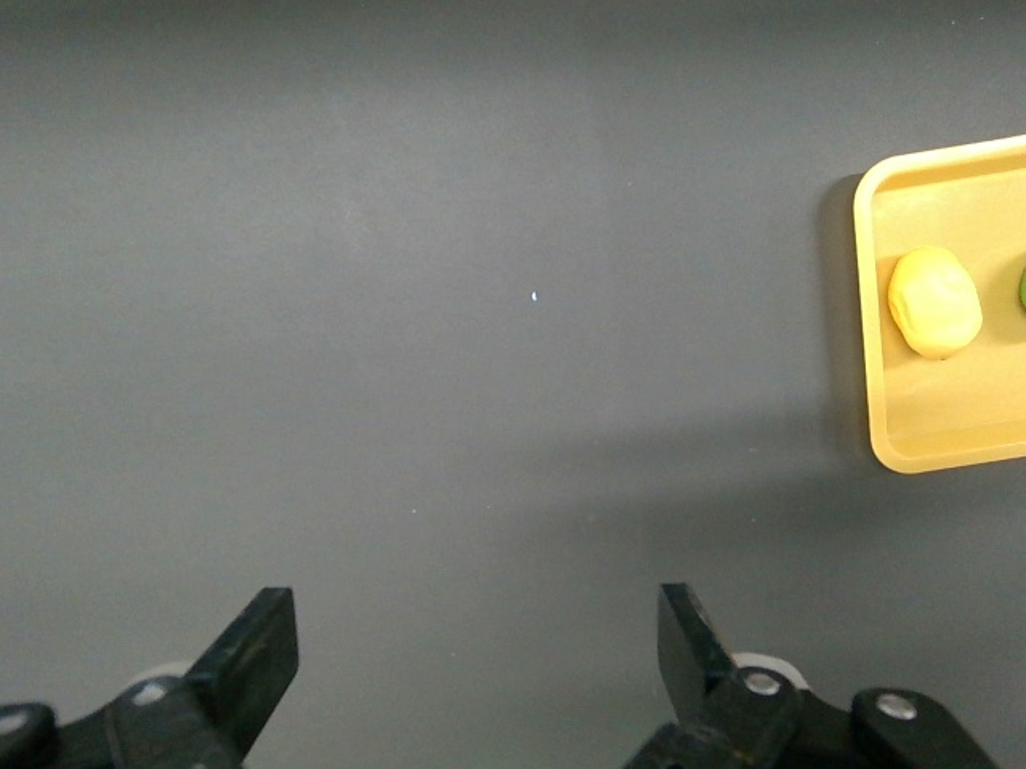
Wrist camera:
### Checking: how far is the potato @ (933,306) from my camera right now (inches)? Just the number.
18.5

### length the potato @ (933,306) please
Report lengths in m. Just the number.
0.084

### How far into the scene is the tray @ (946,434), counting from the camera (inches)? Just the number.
21.3

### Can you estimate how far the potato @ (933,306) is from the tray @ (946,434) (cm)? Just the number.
13.7

